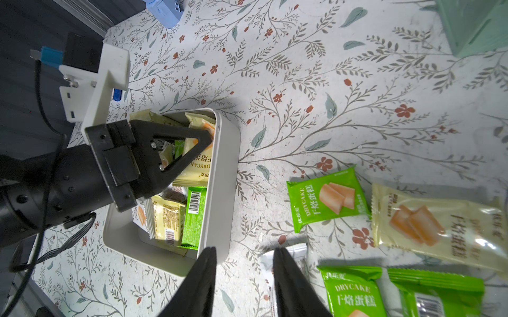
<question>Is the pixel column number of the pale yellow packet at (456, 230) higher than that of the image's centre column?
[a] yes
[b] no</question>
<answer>a</answer>
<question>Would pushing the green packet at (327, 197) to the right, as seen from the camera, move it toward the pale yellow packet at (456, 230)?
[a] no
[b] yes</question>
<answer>b</answer>
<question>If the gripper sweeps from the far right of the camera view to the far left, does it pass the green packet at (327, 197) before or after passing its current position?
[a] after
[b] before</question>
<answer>b</answer>
